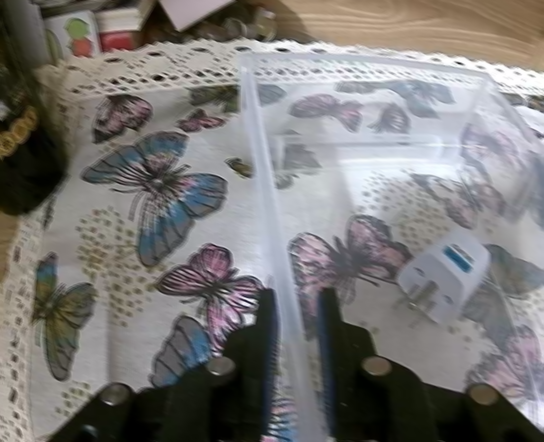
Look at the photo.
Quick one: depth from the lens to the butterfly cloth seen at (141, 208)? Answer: 193 mm.
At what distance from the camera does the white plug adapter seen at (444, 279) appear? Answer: 159 mm.
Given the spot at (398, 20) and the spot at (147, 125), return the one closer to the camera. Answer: The spot at (147, 125).
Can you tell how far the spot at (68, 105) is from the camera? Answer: 217 mm.
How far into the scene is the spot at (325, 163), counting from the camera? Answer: 225 mm.
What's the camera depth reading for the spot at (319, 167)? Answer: 222 mm.
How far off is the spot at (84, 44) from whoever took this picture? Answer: 191 mm.
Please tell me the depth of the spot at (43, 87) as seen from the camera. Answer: 191 mm.
